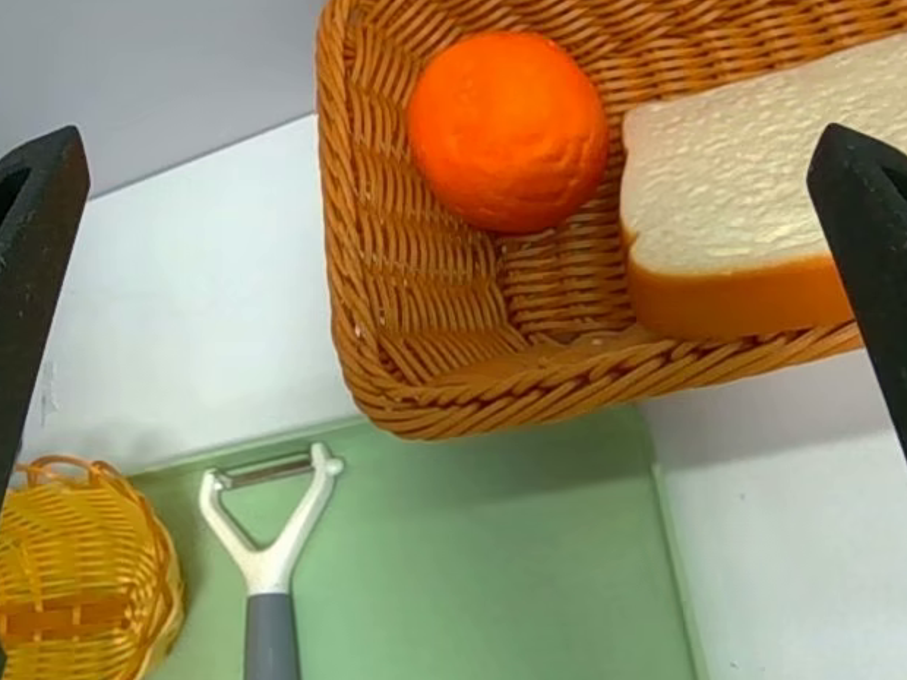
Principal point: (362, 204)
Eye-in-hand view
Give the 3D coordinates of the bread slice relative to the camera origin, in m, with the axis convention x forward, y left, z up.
(0.268, -0.101, -0.008)

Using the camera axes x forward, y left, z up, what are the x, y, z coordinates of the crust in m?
(0.249, -0.108, -0.025)

